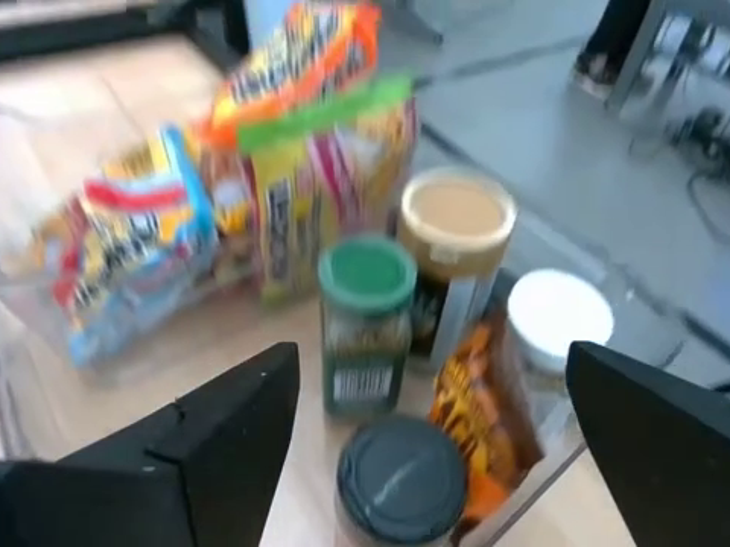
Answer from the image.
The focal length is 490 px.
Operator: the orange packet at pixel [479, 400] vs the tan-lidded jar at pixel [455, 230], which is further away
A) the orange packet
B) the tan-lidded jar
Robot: B) the tan-lidded jar
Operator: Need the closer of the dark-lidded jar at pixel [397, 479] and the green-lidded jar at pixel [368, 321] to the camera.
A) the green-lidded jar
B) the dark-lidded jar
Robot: B) the dark-lidded jar
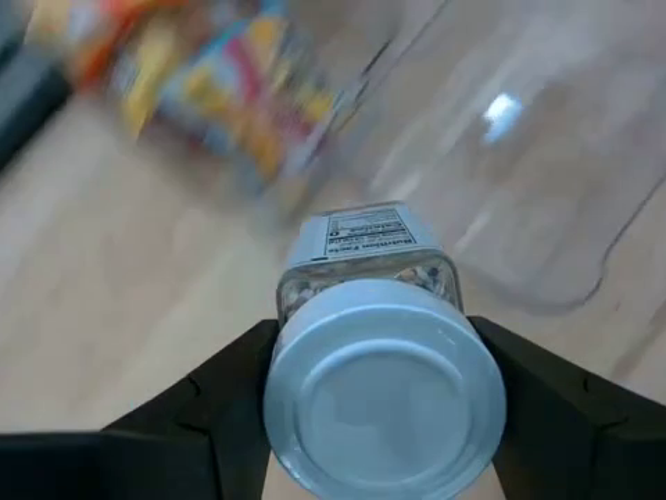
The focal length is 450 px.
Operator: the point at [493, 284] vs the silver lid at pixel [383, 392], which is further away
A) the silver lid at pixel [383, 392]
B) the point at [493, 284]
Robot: B) the point at [493, 284]
